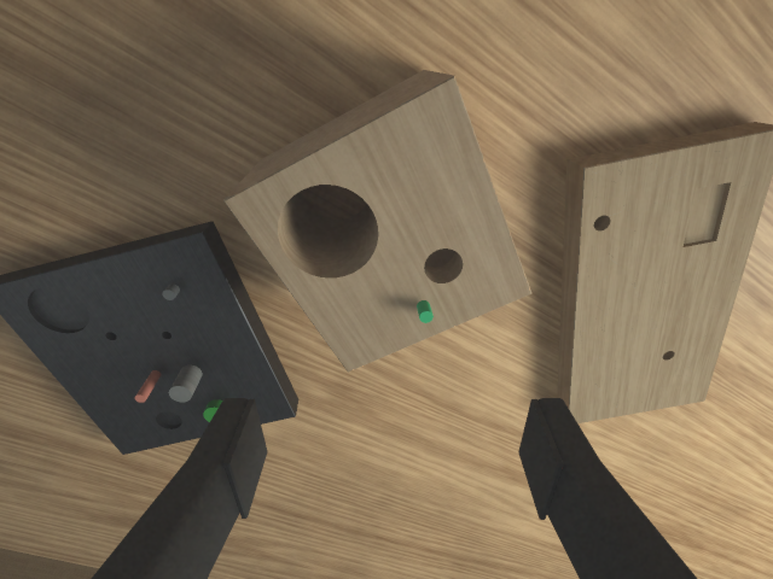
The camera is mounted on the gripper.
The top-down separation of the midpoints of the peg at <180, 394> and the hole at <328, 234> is 15 cm.
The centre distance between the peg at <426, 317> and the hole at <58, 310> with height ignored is 20 cm.
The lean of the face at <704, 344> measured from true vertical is 90 deg.
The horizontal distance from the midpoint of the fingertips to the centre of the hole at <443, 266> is 3 cm.
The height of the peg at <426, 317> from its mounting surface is 1 cm.
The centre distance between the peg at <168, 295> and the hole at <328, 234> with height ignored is 11 cm.
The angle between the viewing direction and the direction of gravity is 30 deg.
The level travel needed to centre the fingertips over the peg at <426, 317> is 2 cm.
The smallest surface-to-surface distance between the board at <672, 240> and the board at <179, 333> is 19 cm.
